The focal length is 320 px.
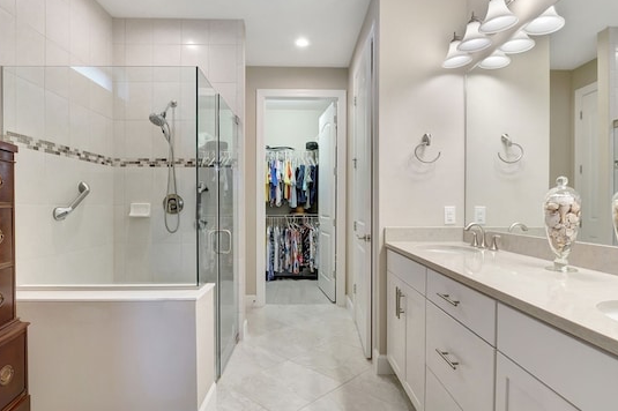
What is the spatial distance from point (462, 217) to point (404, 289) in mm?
752

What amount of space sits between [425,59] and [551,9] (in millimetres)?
734

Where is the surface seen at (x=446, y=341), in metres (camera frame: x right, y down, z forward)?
(0.54, 0.54, 1.24)

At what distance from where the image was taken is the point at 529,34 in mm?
1626

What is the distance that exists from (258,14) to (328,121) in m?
1.43

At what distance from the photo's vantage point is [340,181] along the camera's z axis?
3.48 metres

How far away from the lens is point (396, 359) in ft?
6.16

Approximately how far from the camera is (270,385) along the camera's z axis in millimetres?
1990

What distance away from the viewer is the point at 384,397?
1.83m

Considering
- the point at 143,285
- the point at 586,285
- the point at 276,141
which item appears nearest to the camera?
the point at 586,285

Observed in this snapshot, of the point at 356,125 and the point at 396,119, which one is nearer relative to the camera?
the point at 396,119

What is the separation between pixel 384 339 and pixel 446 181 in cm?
114

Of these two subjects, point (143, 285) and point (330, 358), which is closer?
point (143, 285)

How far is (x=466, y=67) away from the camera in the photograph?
213 cm

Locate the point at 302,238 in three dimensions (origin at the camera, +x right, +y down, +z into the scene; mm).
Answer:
(-97, 496, 4777)

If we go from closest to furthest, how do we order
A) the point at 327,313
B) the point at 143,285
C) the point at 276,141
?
the point at 143,285
the point at 327,313
the point at 276,141

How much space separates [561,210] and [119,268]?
8.38ft

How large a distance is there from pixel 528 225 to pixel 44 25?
305 cm

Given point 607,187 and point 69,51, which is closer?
point 607,187

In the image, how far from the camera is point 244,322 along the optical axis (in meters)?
2.75

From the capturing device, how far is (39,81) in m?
1.94

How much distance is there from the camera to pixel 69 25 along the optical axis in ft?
7.41

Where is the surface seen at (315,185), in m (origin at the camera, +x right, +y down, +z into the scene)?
(0.11, -0.30, 4.79)
